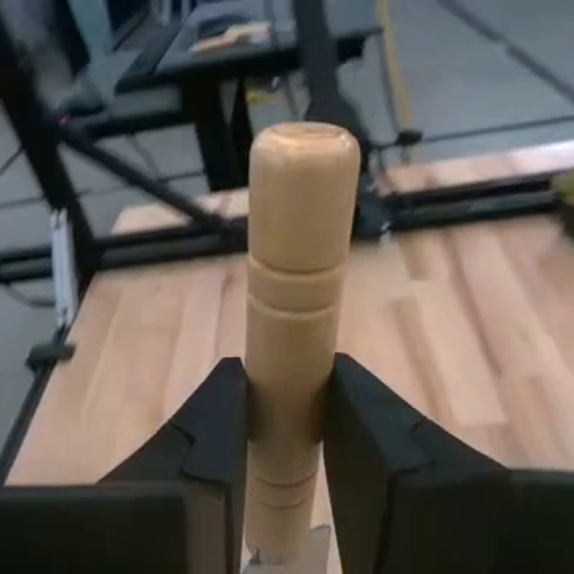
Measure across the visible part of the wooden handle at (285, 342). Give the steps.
Real span ≈ 1.5 cm
Edge pixels: (248, 341), (334, 344)
Span in the image = √((334 - 248)² + (344 - 341)²) = 86 px
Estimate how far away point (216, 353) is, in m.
0.58
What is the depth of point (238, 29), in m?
1.09
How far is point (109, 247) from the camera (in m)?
0.78
